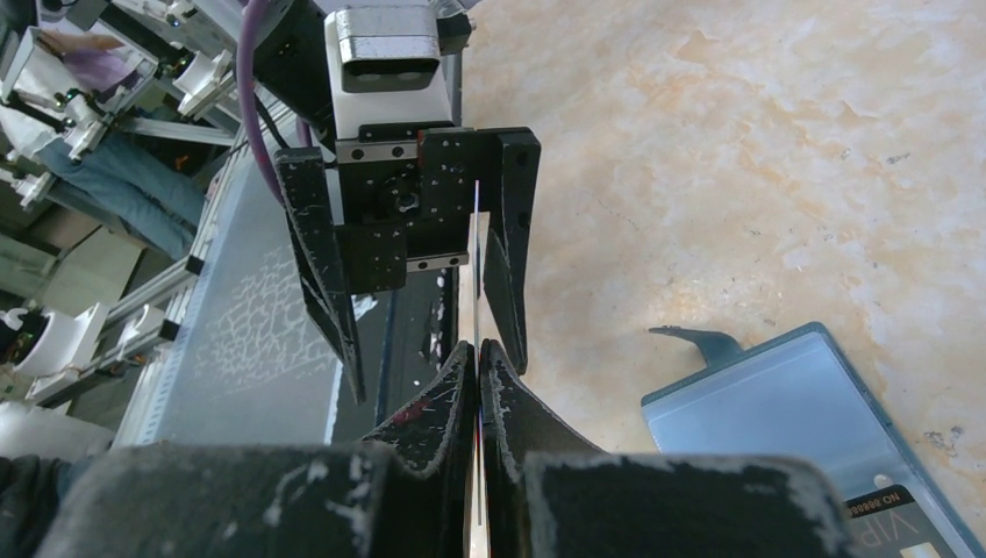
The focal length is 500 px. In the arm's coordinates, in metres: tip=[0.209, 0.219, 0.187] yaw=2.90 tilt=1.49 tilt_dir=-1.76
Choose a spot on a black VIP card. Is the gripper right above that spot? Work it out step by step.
Black VIP card: at (894, 534)
Spot straight below the gripper: (661, 476)
Error right in the picture ≈ 0.092 m
Error up in the picture ≈ -0.038 m
Picture right, in the arm's axes = (cos(yaw), sin(yaw)) = (cos(2.90), sin(2.90)) = (-0.971, 0.239)
Picture up, in the arm's axes = (-sin(yaw), cos(yaw)) = (-0.239, -0.971)
Move = error right · picture right + error up · picture up = 0.092 · (-0.971, 0.239) + (-0.038) · (-0.239, -0.971) = (-0.080, 0.059) m
New position = tip + move = (0.209, 0.219) + (-0.080, 0.059) = (0.129, 0.278) m
Distance to move = √((-0.080)² + 0.059²) = 0.099 m
Lined up (within 0.02 m)? 0.099 ≥ 0.02, so no
